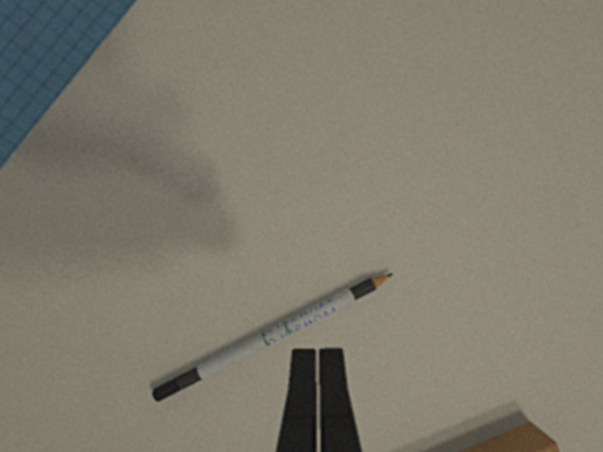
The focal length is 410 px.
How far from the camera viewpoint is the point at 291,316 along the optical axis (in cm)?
22.6

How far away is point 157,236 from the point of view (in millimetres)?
221

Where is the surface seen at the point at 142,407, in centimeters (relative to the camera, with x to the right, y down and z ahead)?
(-8.2, 9.4, 22.3)

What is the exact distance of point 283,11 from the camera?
22.2 cm

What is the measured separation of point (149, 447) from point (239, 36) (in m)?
0.222

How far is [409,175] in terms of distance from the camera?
0.749 feet

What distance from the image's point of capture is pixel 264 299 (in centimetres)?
22.5

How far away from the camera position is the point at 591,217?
23.5cm

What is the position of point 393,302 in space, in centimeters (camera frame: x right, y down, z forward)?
(5.1, 4.3, 22.9)

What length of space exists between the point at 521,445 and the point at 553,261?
10.2cm

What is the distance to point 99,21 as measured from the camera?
96.3 centimetres

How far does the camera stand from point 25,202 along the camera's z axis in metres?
0.217

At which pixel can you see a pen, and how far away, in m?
(267, 337), 0.218 m
